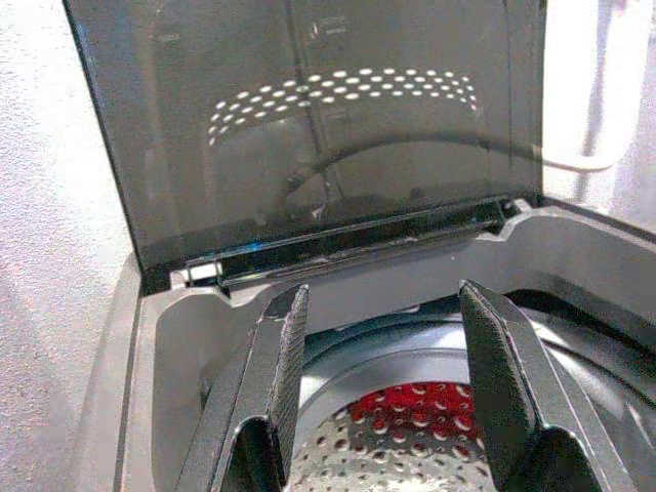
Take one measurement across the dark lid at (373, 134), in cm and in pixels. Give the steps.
Physical size ≈ 43.0 cm
Edge pixels: (105, 134), (540, 134)
Size in the image = 540 − 105 = 435 px
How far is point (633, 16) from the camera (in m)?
0.637
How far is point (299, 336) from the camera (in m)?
0.092
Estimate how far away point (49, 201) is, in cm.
47.2
